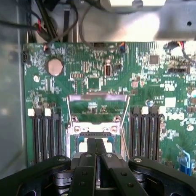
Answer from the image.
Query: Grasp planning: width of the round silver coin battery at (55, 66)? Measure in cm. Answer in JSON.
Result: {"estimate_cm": 1.8}
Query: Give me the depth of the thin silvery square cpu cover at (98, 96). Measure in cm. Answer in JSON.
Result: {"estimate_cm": 20.8}
